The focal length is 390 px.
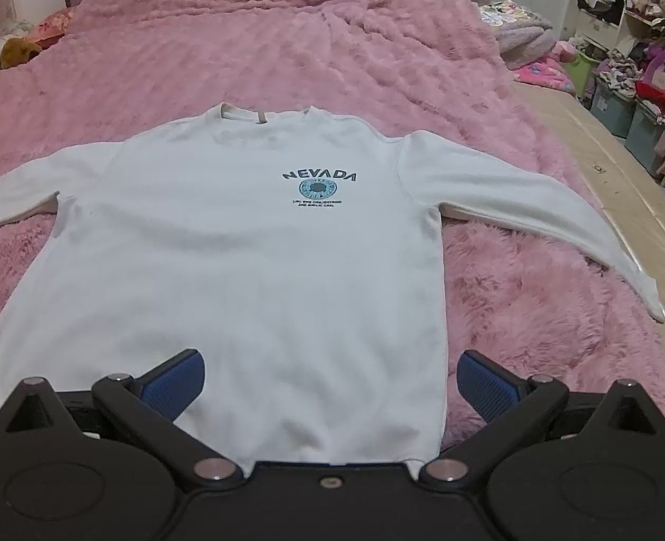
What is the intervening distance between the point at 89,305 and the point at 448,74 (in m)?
0.86

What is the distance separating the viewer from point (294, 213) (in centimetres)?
46.8

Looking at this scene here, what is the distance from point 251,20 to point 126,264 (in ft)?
3.98

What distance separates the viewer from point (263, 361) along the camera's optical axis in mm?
333

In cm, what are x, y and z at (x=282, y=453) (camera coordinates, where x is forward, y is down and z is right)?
(27.9, 14.1, -3.8)

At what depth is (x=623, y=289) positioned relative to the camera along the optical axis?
39.1 centimetres

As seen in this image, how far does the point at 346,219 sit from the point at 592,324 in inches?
11.76

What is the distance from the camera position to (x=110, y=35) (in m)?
1.20

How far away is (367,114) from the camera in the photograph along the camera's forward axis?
0.66 m

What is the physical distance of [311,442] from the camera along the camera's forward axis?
11.25 inches

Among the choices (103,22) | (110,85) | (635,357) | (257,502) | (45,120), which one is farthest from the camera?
(103,22)

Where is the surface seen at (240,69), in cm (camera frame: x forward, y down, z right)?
(81.5, -46.5, -21.5)

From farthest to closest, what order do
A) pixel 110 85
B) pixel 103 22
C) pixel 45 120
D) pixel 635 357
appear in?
pixel 103 22 → pixel 110 85 → pixel 45 120 → pixel 635 357

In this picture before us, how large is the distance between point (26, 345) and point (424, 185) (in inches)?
20.53

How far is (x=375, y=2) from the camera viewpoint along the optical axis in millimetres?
1327

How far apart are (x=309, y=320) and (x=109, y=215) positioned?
1.025 ft

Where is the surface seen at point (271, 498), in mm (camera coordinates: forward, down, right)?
(51, 34, -9)

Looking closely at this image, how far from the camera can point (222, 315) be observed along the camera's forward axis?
36.6 cm

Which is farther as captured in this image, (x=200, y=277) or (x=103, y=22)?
(x=103, y=22)

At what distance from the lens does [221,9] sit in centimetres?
134.7

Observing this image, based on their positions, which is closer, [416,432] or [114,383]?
[114,383]

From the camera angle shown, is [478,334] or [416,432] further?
[478,334]

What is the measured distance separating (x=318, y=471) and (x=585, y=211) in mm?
574
